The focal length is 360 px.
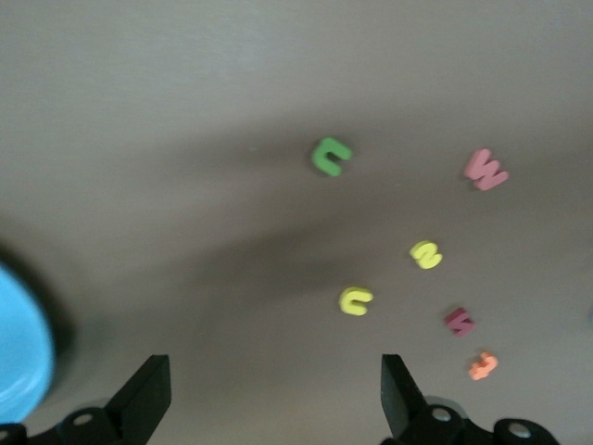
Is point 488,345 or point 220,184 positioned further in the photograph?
point 488,345

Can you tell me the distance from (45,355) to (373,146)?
294 mm

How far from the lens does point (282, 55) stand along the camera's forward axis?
0.245 metres

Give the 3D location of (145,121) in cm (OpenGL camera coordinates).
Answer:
(-10.7, 7.3, -24.8)

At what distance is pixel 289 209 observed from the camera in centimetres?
28.5

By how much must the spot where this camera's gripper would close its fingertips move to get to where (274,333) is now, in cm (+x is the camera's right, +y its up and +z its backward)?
(-1.2, -3.4, -16.0)

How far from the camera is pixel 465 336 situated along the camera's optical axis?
1.177 feet

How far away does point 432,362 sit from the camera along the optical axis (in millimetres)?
365

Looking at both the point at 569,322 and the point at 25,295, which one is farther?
the point at 569,322

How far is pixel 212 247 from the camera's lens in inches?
11.32

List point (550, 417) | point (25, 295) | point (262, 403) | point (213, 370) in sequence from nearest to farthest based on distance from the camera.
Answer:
point (25, 295) → point (213, 370) → point (262, 403) → point (550, 417)

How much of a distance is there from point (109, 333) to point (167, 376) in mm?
184

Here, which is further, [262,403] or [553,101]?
[262,403]

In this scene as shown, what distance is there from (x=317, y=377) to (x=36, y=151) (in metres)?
0.300

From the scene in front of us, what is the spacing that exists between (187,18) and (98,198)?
0.140 meters

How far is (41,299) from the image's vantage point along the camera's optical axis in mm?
280

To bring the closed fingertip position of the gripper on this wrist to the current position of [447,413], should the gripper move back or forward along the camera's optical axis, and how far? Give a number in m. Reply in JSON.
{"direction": "back", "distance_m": 0.062}

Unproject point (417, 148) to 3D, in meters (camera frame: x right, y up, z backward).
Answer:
(0.093, 0.061, -0.282)

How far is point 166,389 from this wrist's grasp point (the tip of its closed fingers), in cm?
4.8

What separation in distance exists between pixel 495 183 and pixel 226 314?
0.251m

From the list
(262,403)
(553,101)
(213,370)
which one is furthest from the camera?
(262,403)

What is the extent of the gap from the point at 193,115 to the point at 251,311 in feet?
0.548

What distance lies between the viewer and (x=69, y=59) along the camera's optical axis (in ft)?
0.751

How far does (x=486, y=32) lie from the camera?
0.847ft

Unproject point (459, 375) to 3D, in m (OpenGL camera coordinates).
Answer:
(0.169, -0.157, -0.377)

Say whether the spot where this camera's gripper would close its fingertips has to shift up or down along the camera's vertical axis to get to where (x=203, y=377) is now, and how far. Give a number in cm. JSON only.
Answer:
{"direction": "down", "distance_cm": 7.8}

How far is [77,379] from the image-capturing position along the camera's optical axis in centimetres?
31.0
